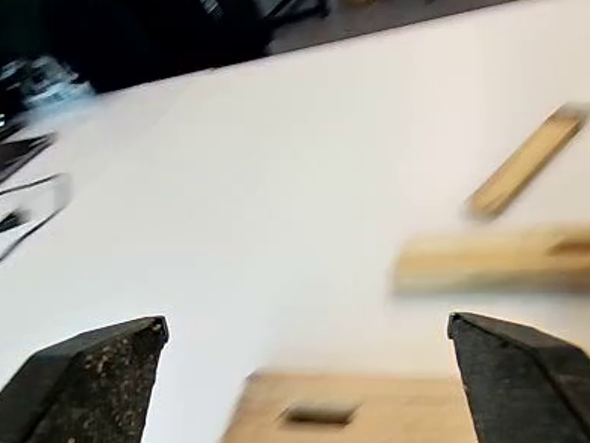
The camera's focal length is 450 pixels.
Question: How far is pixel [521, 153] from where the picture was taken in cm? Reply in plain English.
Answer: 36.5 cm from the camera.

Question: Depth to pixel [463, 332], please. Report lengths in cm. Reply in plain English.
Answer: The camera is 9.1 cm from pixel [463, 332].

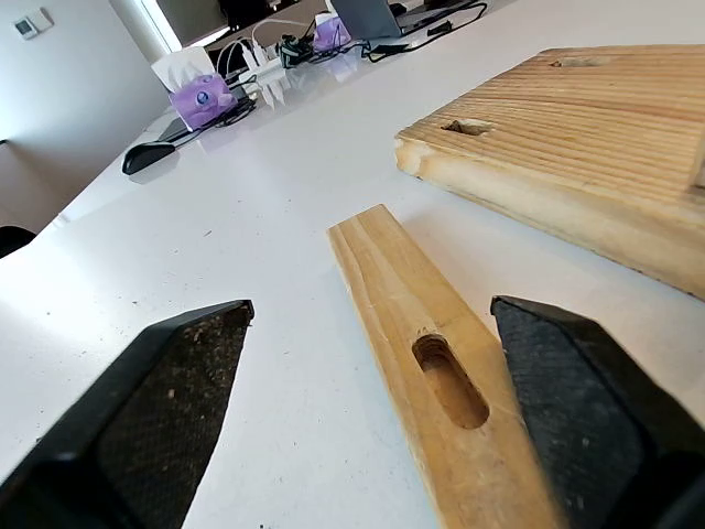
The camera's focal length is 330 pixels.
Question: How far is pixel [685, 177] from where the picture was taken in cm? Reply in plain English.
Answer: 10.8 cm from the camera.

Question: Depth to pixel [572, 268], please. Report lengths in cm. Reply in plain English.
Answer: The camera is 12.8 cm from pixel [572, 268].

